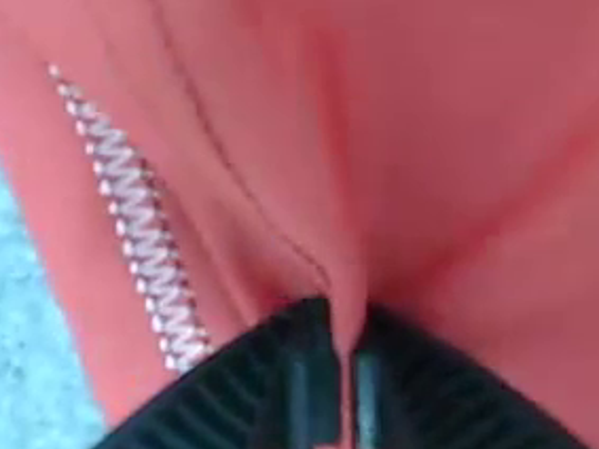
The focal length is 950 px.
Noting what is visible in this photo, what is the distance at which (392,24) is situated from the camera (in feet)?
0.35

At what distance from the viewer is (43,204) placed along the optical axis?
11.8cm

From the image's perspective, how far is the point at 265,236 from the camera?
117mm

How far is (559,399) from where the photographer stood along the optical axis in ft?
0.40

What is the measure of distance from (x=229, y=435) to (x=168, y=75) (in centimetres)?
4.0

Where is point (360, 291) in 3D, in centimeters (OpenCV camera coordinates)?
(0.8, 0.8, 12.0)

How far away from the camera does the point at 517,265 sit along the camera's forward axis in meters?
0.12

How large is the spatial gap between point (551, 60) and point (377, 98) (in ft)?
0.07

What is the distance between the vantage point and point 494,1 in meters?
0.10

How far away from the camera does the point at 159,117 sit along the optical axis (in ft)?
0.36

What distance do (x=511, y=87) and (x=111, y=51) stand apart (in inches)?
1.80

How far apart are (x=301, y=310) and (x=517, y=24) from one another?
44 millimetres

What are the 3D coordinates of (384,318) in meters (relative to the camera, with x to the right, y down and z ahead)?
(0.011, 0.012, 0.122)

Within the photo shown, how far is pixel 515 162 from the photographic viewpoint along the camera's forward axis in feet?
0.37

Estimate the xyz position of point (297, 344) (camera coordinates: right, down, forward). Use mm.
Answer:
(0, 15, 118)

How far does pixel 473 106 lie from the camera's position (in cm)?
11.0
